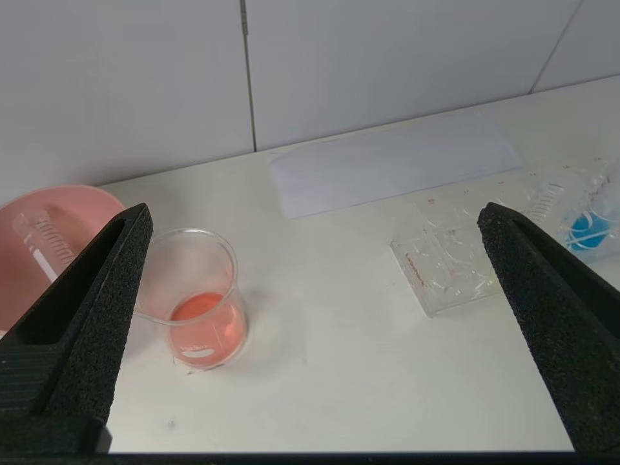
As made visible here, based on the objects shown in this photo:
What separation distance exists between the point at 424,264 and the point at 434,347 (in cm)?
7.6

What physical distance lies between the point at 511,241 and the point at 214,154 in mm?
440

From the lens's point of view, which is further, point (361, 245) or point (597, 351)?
point (361, 245)

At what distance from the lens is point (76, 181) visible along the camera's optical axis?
1.518ft

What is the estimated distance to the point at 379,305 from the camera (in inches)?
15.99

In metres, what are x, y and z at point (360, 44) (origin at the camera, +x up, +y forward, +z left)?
(0.202, 0.449, -0.054)

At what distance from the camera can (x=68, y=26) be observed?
0.334 meters

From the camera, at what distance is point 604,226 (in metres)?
0.392

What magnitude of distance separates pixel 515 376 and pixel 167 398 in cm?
30.2

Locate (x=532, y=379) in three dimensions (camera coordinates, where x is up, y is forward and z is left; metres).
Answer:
(-0.128, 0.373, -0.193)

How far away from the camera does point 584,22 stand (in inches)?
20.90

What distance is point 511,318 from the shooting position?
1.327 ft

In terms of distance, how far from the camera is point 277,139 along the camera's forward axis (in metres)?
0.521

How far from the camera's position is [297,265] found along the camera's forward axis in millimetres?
428

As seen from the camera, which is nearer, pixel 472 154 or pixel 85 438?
pixel 85 438

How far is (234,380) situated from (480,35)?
465mm

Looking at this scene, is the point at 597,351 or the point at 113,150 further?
the point at 113,150
